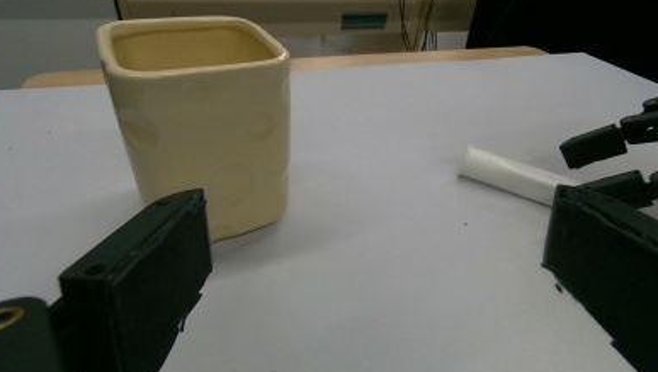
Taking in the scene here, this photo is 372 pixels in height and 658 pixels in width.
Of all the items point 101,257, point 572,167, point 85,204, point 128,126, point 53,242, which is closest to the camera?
point 101,257

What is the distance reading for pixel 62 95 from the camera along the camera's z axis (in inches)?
13.85

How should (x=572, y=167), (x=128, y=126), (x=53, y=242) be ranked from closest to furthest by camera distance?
(x=128, y=126), (x=53, y=242), (x=572, y=167)

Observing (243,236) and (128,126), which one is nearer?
(128,126)

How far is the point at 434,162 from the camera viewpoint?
315 mm

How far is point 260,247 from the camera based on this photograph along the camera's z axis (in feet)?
0.748

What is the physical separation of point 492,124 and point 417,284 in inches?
9.26

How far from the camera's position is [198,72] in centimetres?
15.7

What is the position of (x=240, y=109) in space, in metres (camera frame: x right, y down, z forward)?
(-0.042, -0.036, 0.175)

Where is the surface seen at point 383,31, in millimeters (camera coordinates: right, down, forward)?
(234, -664, 1564)

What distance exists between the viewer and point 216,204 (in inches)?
7.95

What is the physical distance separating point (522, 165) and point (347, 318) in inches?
7.35

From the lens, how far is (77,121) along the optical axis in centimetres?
32.2

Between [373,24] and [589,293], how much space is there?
162.1 cm

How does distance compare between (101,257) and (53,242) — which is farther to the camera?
(53,242)

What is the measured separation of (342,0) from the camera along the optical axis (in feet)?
4.664

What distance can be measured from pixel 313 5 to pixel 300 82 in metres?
1.134

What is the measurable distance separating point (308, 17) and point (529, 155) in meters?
1.281

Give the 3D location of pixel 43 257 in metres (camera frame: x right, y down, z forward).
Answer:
(-0.160, 0.040, 0.210)

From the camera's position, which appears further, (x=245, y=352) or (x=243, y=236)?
(x=243, y=236)

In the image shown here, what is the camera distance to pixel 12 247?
0.214 m

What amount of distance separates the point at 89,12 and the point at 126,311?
4.607 ft

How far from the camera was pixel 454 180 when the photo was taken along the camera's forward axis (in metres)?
0.296
